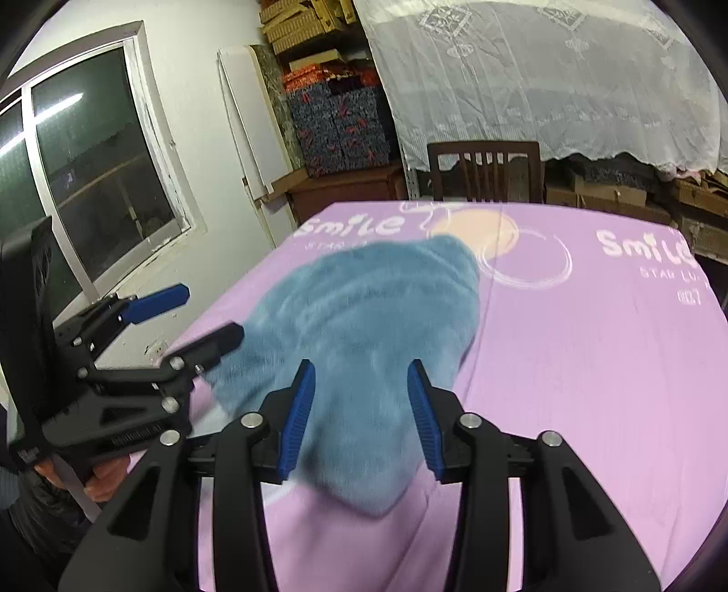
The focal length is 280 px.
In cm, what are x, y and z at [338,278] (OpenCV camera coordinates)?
(-2.1, -2.1, 27.3)

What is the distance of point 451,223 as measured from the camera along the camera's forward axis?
0.479 m

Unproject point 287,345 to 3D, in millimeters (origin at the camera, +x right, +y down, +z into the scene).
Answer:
(-62, 39, 233)

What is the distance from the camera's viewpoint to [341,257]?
297 mm

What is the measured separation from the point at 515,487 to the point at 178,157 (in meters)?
1.368

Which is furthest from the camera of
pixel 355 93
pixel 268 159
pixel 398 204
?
pixel 268 159

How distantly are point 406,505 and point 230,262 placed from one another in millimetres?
1296

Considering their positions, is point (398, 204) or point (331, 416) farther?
point (398, 204)

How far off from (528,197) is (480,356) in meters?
0.780

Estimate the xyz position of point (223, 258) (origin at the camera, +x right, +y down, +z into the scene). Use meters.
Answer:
(-0.641, -0.194, 1.196)

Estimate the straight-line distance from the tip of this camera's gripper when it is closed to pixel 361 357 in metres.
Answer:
0.069

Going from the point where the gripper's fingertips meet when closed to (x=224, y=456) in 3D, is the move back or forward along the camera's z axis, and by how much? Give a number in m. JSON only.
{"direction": "back", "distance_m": 0.070}

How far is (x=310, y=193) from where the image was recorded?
1.350 m

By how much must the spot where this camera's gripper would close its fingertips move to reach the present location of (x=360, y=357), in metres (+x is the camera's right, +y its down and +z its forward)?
(-0.001, 0.004, 0.069)

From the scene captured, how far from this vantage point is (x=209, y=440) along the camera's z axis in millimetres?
71

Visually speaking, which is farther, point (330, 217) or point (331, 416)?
point (330, 217)

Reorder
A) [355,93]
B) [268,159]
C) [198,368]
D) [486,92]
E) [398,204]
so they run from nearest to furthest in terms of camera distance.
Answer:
[198,368] → [398,204] → [486,92] → [355,93] → [268,159]

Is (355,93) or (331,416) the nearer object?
(331,416)

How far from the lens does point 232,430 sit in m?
0.070

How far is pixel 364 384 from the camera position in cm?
18.1

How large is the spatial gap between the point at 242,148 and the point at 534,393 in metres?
1.414

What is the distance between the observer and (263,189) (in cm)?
126.8

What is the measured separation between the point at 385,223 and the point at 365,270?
0.295 meters

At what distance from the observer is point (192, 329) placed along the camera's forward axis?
1.364ft

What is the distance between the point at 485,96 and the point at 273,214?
1.152 metres

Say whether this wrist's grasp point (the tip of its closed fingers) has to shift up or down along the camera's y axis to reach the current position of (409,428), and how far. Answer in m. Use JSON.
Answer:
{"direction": "down", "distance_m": 0.043}

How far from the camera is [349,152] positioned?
1.258 metres
